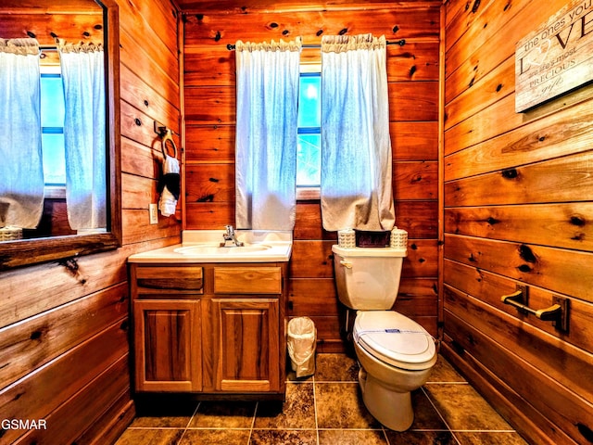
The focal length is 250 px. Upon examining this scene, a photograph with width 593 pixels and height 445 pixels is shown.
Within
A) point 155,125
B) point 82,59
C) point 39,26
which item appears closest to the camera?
point 39,26

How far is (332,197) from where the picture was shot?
1.69m

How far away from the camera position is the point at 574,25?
89 centimetres

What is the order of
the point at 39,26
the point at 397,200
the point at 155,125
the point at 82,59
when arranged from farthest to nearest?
1. the point at 397,200
2. the point at 155,125
3. the point at 82,59
4. the point at 39,26

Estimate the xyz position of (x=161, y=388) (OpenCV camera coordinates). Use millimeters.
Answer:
(-661, 815, 1214)

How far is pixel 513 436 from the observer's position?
1.13 meters

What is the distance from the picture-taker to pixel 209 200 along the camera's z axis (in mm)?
1797

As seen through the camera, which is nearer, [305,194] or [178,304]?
[178,304]

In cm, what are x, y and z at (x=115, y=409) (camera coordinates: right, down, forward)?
(-83, 86, 114)

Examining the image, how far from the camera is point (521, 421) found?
3.70ft

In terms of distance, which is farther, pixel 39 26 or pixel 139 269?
pixel 139 269

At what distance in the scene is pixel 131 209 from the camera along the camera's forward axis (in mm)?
1249

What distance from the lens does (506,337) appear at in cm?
121

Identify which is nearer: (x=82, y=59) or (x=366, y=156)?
(x=82, y=59)

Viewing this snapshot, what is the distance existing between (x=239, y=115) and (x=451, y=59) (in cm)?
147

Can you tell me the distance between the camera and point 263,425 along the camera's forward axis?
1.19m

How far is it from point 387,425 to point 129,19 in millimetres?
2348

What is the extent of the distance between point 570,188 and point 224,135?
6.01 feet

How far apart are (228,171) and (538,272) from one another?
1784 millimetres

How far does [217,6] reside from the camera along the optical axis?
5.68 feet

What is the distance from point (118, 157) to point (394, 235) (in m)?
1.56

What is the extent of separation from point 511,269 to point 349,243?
81 cm

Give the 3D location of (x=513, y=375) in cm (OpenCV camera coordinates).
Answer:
(103, 72, 117)
